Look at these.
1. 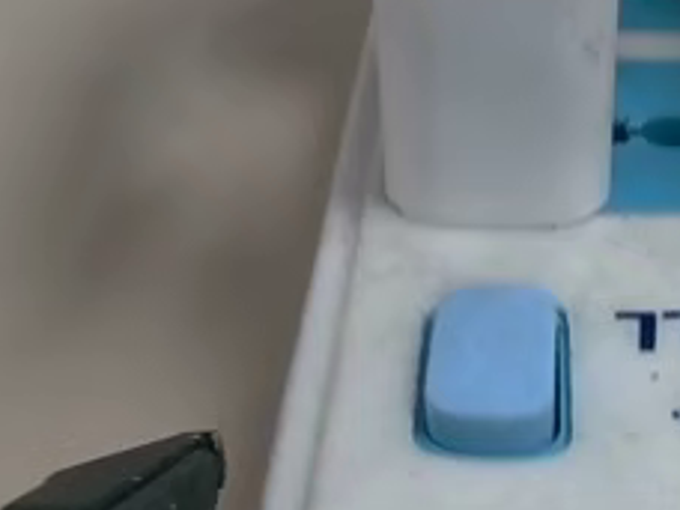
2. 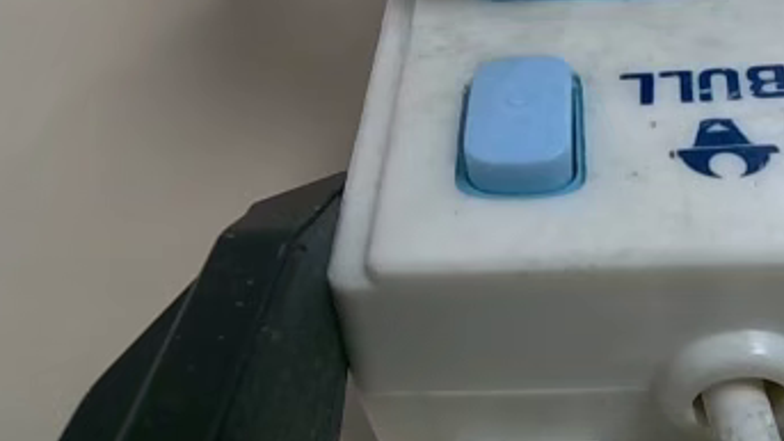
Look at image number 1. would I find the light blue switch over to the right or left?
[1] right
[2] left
1
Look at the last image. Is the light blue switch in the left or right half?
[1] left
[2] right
2
